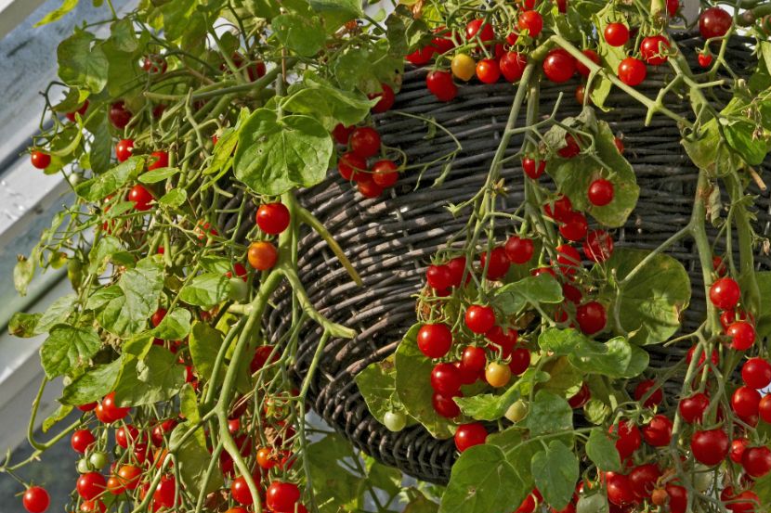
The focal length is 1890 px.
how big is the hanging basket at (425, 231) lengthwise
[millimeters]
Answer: 366 millimeters
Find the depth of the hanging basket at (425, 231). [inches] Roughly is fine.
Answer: 49 inches
